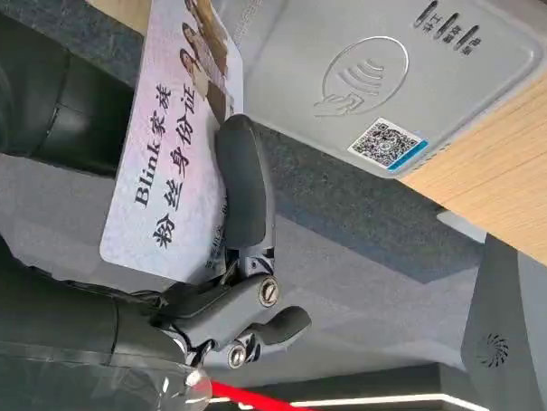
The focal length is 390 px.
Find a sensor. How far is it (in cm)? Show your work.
Pixel: (391, 81)
Edges: (324, 76), (405, 76)
Size in pixels = 405 - 324 = 81 px
Physical size ≈ 2.8 cm
Depth = focal length * physical size / size in pixels = 390 * 2.8 / 81 = 13.5 cm
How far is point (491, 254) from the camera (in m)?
1.211
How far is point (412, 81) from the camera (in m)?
0.138
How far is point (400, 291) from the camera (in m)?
2.069
